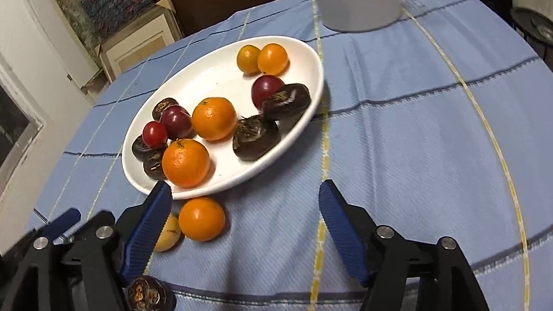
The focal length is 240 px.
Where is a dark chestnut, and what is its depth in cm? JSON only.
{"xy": [149, 297], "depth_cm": 14.1}
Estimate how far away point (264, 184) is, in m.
0.204
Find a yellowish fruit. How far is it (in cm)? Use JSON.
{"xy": [168, 237], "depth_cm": 18.2}
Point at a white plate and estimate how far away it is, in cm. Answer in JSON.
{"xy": [206, 81], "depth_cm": 36.5}
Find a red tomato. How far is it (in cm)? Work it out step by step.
Location: (154, 134)
Endpoints: (149, 147), (160, 123)
Size in pixels = √((160 - 149)² + (147 - 123)²) = 26 px
Physical size ≈ 2.8 cm
Depth = focal length × physical size / size in pixels = 240 × 2.8 / 26 = 25.8 cm
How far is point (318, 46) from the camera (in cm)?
32.4
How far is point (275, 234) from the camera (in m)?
0.165
